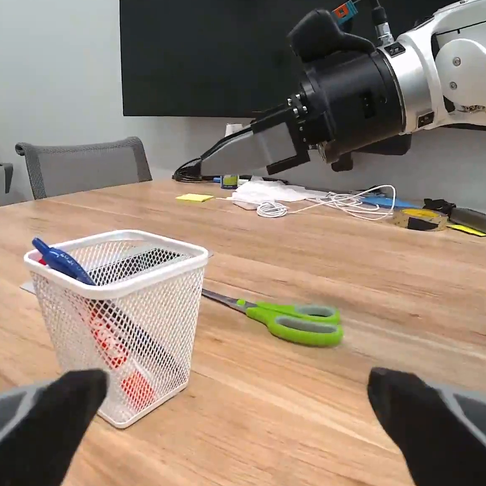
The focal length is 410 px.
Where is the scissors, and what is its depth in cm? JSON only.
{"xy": [313, 326], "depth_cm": 39.0}
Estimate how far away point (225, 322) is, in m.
0.418
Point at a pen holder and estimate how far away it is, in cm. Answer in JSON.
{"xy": [126, 326], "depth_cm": 23.8}
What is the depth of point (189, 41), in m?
1.250
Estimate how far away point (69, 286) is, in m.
0.226
